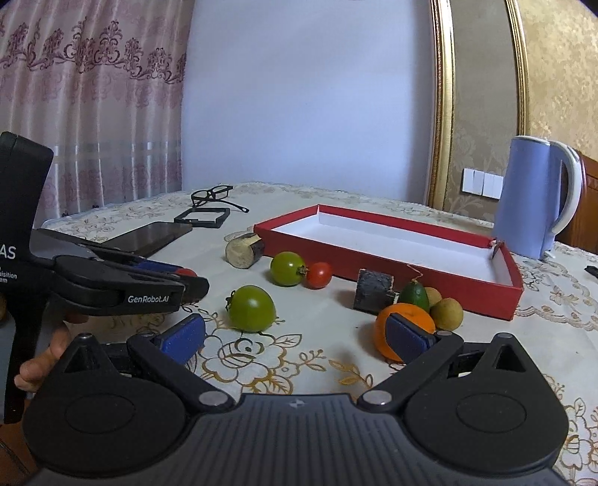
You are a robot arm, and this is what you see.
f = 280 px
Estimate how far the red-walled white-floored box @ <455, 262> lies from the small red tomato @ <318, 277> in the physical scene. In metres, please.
approx. 0.220 metres
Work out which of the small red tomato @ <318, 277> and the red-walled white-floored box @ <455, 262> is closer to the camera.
the small red tomato
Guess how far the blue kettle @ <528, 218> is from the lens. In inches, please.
approx. 15.2 inches
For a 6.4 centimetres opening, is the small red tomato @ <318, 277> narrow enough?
yes
